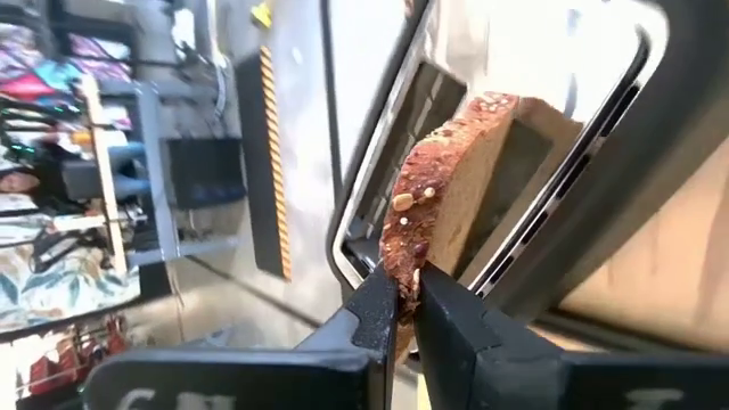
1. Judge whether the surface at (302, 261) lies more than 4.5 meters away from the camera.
no
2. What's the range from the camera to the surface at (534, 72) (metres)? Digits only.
0.14
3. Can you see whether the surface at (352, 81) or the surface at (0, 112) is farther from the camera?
surface at (0, 112)
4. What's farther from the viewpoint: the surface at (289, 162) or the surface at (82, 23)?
surface at (82, 23)
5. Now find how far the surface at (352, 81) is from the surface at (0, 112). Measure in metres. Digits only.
2.40
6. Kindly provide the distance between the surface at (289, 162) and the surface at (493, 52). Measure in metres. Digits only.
2.18
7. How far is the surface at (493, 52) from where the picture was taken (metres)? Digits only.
0.15
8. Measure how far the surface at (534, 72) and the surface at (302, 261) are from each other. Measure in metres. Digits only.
2.28
